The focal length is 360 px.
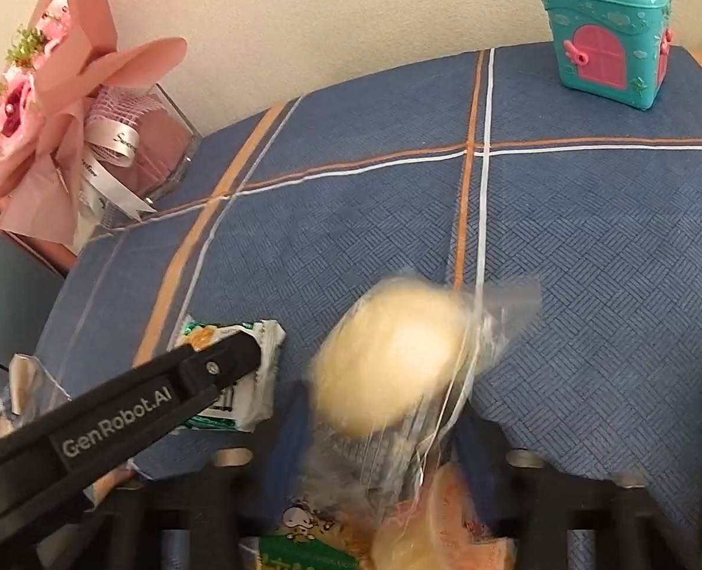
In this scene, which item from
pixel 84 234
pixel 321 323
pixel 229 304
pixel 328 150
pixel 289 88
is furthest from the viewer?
pixel 84 234

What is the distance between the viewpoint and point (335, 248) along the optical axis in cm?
19.5

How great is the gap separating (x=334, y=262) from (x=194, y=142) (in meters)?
0.358

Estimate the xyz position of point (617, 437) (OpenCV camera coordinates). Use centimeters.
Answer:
(9.0, 5.2, 8.9)

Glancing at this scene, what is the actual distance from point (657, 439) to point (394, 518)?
9.3 cm

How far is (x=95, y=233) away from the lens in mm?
500

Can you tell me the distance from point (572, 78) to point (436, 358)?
0.211 meters

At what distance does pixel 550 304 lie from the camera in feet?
0.412

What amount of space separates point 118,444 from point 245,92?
0.442 meters

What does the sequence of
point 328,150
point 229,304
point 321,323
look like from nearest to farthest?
point 321,323 < point 229,304 < point 328,150

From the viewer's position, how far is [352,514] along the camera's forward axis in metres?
0.101

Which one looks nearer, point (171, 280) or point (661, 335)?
point (661, 335)

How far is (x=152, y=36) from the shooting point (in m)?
0.337

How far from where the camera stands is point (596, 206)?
0.134 m

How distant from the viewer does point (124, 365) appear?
0.245 meters

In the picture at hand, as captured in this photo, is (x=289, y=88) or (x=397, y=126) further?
(x=289, y=88)

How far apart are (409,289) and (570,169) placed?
113 millimetres

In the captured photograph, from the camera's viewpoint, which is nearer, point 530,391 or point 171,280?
point 530,391

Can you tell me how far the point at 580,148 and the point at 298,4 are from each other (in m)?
0.314

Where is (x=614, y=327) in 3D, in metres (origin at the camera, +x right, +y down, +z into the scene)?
(0.098, 0.015, 0.108)

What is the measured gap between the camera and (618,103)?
0.523 feet

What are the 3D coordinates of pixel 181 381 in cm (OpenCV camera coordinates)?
(-4.7, 2.6, 9.0)

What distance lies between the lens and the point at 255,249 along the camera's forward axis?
229 mm
